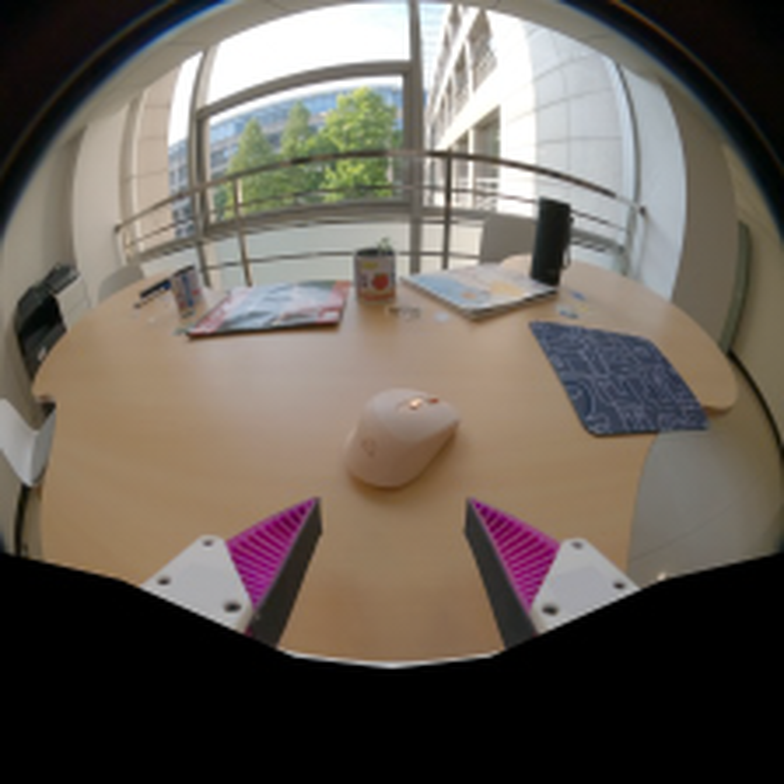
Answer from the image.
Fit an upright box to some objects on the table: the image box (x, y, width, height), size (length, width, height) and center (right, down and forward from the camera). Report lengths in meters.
- beige computer mouse: [346, 388, 112, 98]; [0.094, 0.064, 0.039]; [0.006, 0.037, 0.255] m

